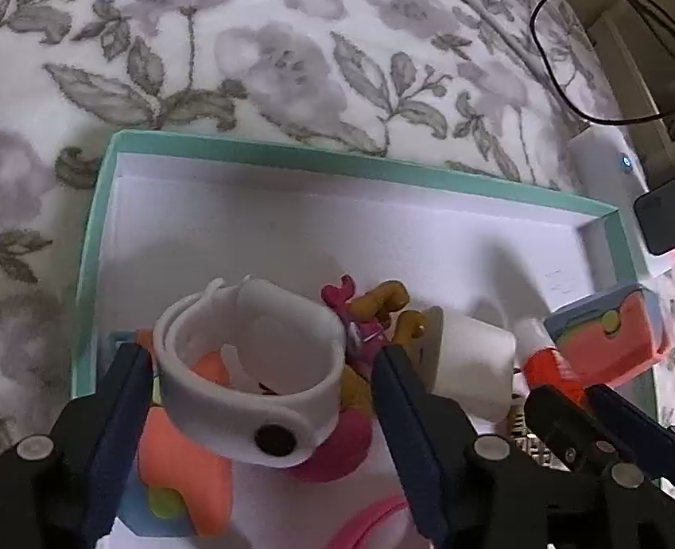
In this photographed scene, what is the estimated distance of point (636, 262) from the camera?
292mm

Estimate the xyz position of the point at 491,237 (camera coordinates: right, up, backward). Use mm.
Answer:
(84, 19, -257)

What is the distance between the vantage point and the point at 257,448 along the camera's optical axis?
0.110 m

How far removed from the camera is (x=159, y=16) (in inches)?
8.46

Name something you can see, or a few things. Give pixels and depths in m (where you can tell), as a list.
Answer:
- white band (243, 376)
- teal box (341, 162): 0.199 m

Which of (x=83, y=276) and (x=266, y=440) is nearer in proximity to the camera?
(x=266, y=440)

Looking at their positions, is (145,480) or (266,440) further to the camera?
(145,480)

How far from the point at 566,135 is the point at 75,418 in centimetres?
35.8

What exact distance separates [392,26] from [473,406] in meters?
0.233

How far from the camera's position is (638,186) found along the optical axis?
30.4 cm

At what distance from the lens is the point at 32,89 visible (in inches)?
6.88

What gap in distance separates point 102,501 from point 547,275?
0.258 metres

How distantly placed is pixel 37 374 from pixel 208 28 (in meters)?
0.187

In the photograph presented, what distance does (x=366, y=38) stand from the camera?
27.0cm

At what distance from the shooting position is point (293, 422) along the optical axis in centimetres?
10.7

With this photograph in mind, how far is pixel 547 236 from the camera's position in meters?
0.279

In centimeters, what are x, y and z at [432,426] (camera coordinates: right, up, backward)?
(1.9, -2.9, -9.1)

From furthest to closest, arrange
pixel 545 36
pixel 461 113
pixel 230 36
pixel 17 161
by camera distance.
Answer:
pixel 545 36 → pixel 461 113 → pixel 230 36 → pixel 17 161
